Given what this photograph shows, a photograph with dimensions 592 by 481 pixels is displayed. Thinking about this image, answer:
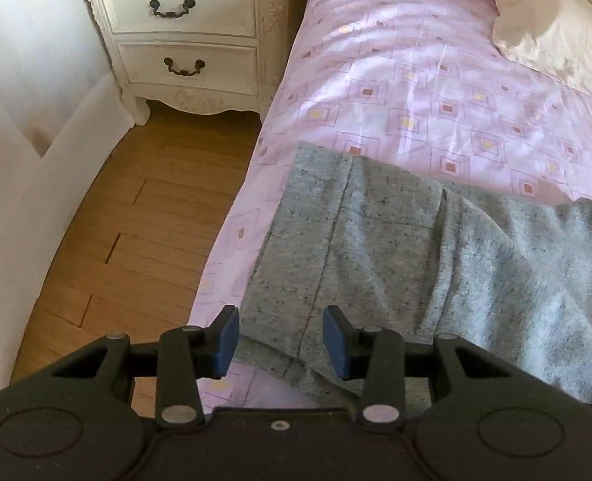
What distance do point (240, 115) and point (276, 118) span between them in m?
0.678

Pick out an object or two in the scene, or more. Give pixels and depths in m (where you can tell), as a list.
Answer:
- beige pillow (562, 22)
- bed (416, 85): 0.303 m
- cream nightstand (191, 22): 0.594 m
- grey pants (438, 256): 0.201 m

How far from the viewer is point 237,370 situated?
0.188m

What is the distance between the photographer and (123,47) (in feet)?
2.207

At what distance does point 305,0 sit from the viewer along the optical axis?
583 mm

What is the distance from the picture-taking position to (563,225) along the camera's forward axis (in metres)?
0.219

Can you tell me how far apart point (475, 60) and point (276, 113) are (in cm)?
26.3

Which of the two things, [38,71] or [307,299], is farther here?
[38,71]

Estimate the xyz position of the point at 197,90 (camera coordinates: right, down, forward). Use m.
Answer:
(-0.244, -0.375, 0.772)

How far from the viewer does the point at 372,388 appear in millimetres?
69

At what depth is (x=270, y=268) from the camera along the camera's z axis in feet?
0.639

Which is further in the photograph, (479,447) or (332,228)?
(332,228)

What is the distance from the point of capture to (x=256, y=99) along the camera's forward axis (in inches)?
29.68

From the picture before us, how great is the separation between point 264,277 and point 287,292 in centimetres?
1.6

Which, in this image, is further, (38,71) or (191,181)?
(191,181)

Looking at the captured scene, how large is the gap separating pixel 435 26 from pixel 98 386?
19.76 inches

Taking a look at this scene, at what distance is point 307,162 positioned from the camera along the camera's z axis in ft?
0.745

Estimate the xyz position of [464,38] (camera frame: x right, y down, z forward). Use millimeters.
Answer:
(230, -269, 363)
